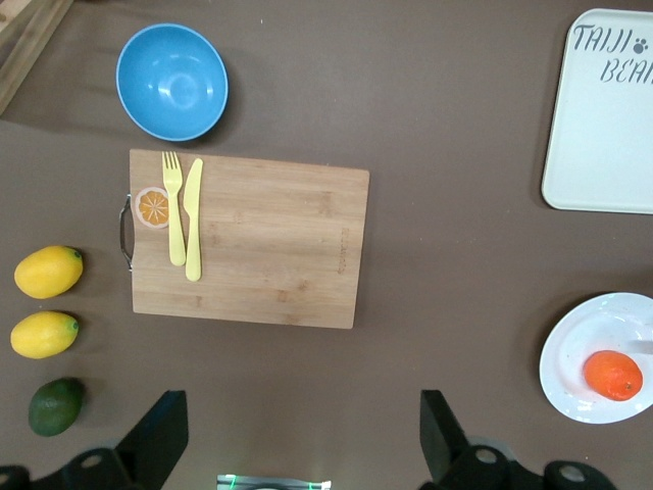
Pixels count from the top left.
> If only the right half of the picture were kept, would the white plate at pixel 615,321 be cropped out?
No.
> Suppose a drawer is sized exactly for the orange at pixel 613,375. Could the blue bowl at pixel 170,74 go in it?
No.
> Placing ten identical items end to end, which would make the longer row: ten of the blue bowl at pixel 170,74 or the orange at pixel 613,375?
The blue bowl.
